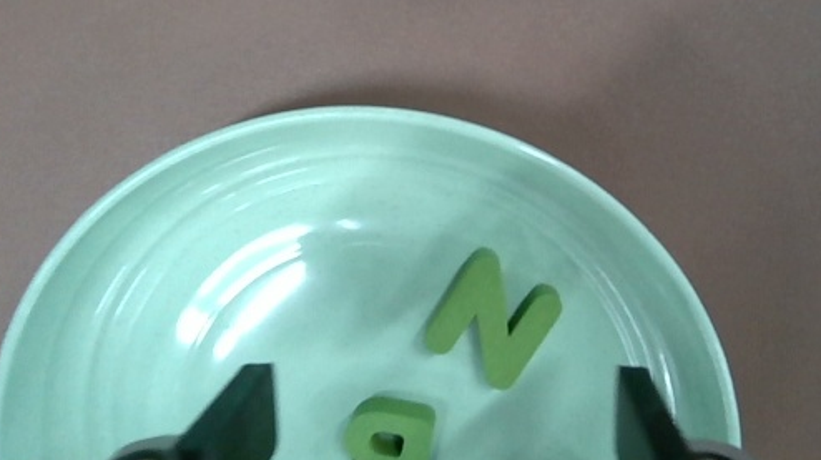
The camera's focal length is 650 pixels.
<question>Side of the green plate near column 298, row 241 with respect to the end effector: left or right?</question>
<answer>To line up with the green plate near column 298, row 241, the gripper must shift left.</answer>
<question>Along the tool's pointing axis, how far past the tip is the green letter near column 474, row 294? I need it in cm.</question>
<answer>Projected onto the approach axis, the distance from the fingertips to the green letter near column 474, row 294 comes to 2.0 centimetres.</answer>
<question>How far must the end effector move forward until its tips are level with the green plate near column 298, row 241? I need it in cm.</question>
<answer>The green plate near column 298, row 241 lies ahead of the gripper tips, along the gripper axis, by 2.2 centimetres.</answer>
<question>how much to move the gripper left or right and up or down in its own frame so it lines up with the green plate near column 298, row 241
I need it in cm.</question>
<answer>The sideways and vertical offset from the gripper's axis to the green plate near column 298, row 241 is 4.3 centimetres left and 3.9 centimetres up.</answer>
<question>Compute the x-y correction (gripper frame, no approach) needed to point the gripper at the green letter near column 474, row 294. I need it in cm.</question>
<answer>The alignment correction needed for the green letter near column 474, row 294 in the end effector's frame is 0.7 centimetres right and 2.4 centimetres up.</answer>
